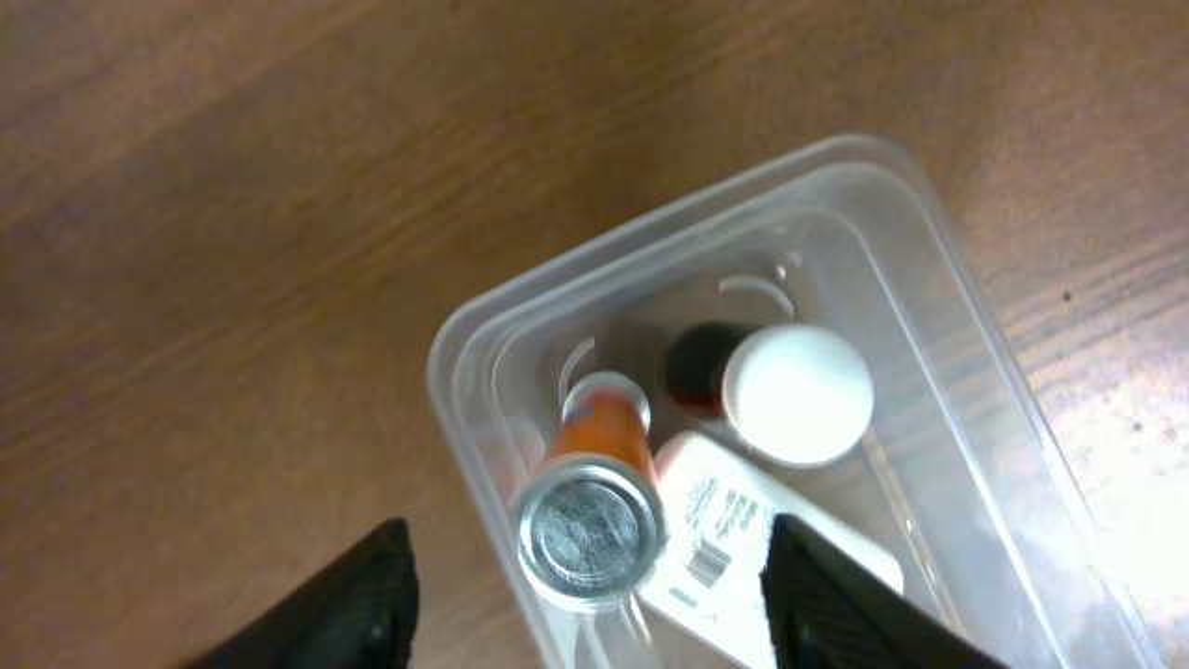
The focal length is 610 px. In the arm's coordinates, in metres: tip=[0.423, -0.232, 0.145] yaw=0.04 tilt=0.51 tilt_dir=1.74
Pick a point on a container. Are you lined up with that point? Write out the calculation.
Container: at (810, 242)
Going straight down, the gripper lands at: (594, 533)
Gap right in the image ≈ 0.076 m
Gap up in the image ≈ 0.080 m
Image right, in the arm's axes = (cos(yaw), sin(yaw)) = (cos(0.04), sin(0.04)) = (0.999, 0.040)
Image up, in the arm's axes = (-sin(yaw), cos(yaw)) = (-0.040, 0.999)
Move = gap right × image right + gap up × image up = 0.076 × (0.999, 0.040) + 0.080 × (-0.040, 0.999) = (0.073, 0.083) m
New position = tip + move = (0.423, -0.232) + (0.073, 0.083) = (0.496, -0.149) m
Length of the move = √(0.073² + 0.083²) = 0.111 m
Lined up (within 0.02 m)? 0.111 ≥ 0.02, so no
